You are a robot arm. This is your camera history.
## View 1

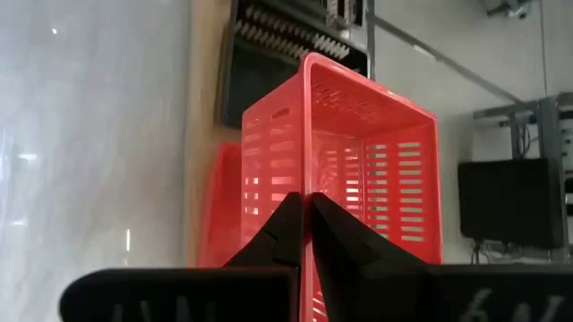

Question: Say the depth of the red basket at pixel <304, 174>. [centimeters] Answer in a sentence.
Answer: In camera coordinates, the red basket at pixel <304, 174> has a depth of 10.5 cm.

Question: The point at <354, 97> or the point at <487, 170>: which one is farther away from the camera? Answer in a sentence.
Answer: Of the point at <354, 97> and the point at <487, 170>, the one sitting further away is the point at <487, 170>.

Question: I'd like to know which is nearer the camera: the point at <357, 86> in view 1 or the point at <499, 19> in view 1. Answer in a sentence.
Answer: Weighing the point at <357, 86> in view 1 against the point at <499, 19> in view 1 for camera distance, the nearer is the point at <357, 86> in view 1.

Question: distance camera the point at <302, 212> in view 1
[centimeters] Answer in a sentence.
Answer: Relative to the camera, the point at <302, 212> in view 1 sits at a depth of 8.8 cm.

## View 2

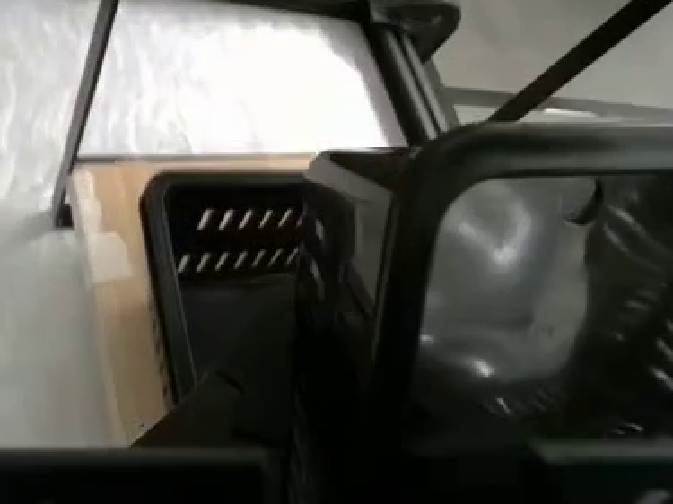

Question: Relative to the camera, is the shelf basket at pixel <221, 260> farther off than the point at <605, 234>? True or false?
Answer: True.

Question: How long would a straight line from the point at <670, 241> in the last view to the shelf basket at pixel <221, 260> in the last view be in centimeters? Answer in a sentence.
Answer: The segment joining the point at <670, 241> in the last view and the shelf basket at pixel <221, 260> in the last view has a length of 14.4 cm.

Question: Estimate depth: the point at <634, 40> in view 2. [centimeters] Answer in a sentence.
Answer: The camera sees the point at <634, 40> in view 2 at a depth of 247.2 cm.

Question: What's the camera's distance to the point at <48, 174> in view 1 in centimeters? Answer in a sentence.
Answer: Relative to the camera, the point at <48, 174> in view 1 sits at a depth of 22.4 cm.

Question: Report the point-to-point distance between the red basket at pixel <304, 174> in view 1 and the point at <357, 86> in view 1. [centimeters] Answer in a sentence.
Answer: The estimated distance from the point at <357, 86> in view 1 to the red basket at pixel <304, 174> in view 1 is 6.2 cm.

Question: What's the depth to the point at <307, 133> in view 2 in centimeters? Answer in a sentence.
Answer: The depth of the point at <307, 133> in view 2 is 31.9 cm.

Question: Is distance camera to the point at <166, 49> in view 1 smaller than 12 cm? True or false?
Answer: False.

